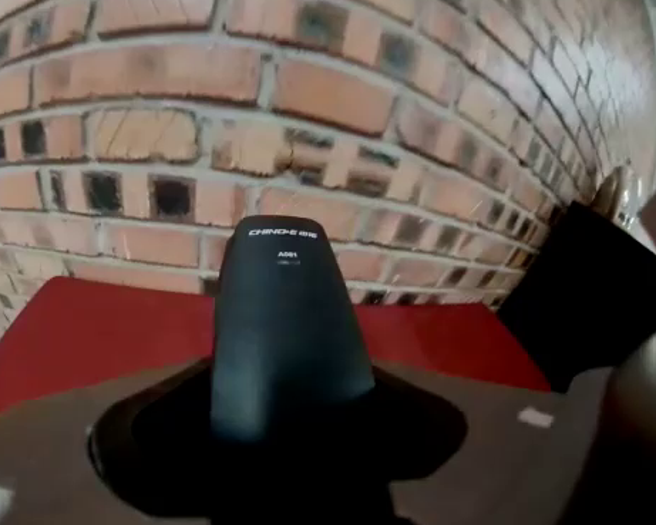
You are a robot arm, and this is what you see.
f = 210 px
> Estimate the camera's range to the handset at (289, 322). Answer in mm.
93 millimeters
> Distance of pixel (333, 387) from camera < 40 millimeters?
No
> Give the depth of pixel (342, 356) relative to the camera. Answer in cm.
9.5 centimeters
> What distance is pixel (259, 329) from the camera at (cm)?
8.8 centimeters
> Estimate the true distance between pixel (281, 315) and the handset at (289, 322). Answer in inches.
0.2 inches
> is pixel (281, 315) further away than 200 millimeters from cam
No
